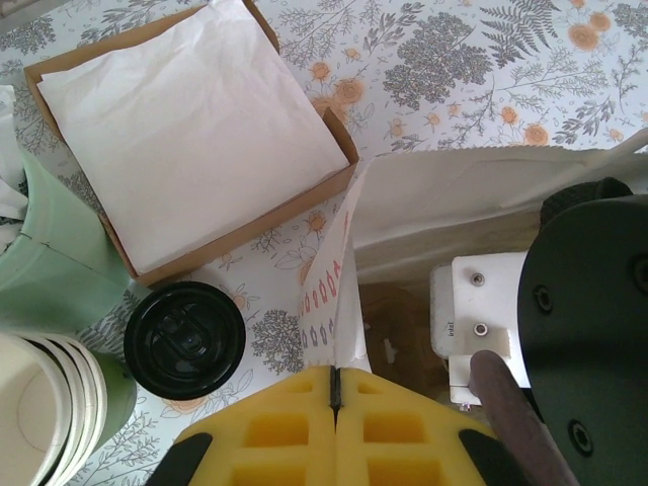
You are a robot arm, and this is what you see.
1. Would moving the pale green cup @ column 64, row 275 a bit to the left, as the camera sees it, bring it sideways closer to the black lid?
no
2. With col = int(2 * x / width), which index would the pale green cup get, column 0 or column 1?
column 0
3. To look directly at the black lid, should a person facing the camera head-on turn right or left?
right
